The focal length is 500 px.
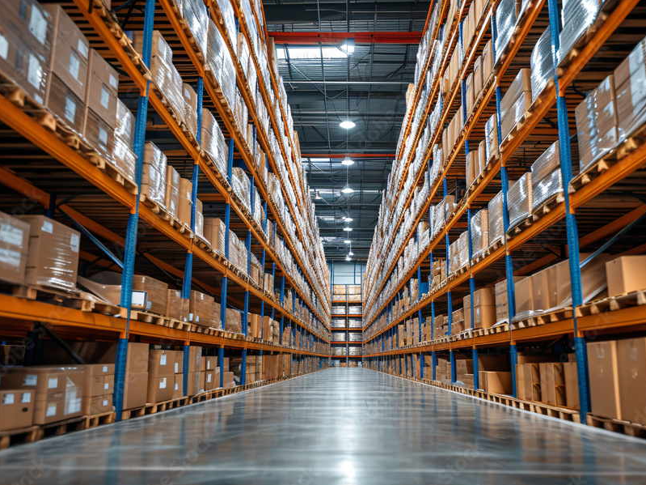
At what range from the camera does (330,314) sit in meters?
32.2

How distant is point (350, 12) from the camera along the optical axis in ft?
42.2

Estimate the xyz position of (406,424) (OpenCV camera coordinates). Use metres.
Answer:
(0.71, 1.55, 4.23)

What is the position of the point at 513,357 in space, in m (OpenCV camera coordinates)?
(2.33, 1.40, 6.00)

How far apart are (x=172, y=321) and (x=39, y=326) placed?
1.24 m

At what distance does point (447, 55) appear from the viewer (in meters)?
9.28

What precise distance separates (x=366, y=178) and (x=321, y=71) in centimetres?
827

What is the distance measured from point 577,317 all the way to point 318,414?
8.53 feet

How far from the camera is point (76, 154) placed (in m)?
3.76

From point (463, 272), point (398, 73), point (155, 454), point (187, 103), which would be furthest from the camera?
point (398, 73)

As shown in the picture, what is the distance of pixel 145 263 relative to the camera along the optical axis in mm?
7921

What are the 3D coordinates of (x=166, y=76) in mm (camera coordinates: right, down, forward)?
(-1676, -1774, 5382)

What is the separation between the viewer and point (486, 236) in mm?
7018

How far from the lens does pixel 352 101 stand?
17.3 meters

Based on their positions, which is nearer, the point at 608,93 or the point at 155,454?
the point at 155,454

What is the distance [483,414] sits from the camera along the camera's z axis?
4965 millimetres

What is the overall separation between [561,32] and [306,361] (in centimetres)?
1752

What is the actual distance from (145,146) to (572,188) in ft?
13.7

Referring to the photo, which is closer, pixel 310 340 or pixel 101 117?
pixel 101 117

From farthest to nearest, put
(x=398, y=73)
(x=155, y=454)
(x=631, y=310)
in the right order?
(x=398, y=73) > (x=631, y=310) > (x=155, y=454)

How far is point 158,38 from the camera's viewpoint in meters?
5.25

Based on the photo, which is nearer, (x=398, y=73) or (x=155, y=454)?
(x=155, y=454)

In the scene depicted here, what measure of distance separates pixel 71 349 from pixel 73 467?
86.9 inches
